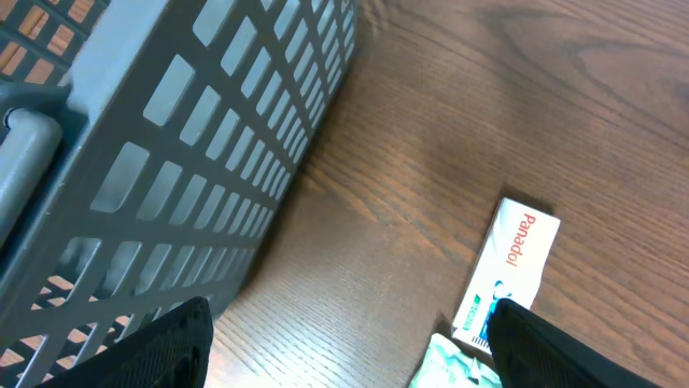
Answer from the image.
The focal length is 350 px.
**How much more forward travel do the fingers need to be level with the package at (x=508, y=269)? Answer in a sentence.**
Ignoring sideways offset, the package at (x=508, y=269) is ahead of the fingertips along the approach axis by 16.7 centimetres.

**State the lateral offset of the package at (x=508, y=269) with respect to the gripper tips. Answer in a sentence.**
The left-right offset of the package at (x=508, y=269) with respect to the end effector is 13.7 centimetres right.

